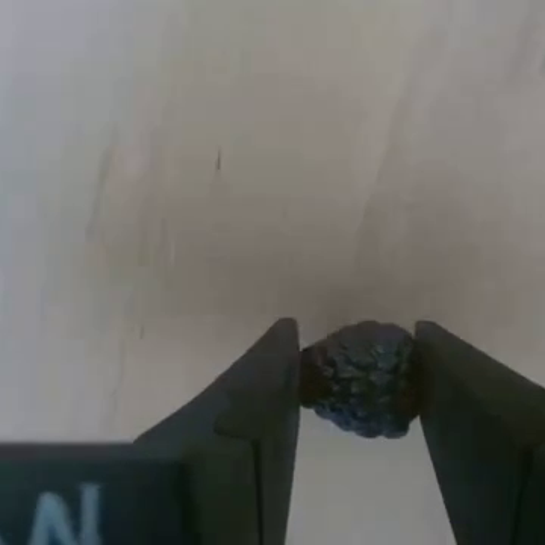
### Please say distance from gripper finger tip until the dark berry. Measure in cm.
My estimate: 1.2 cm.

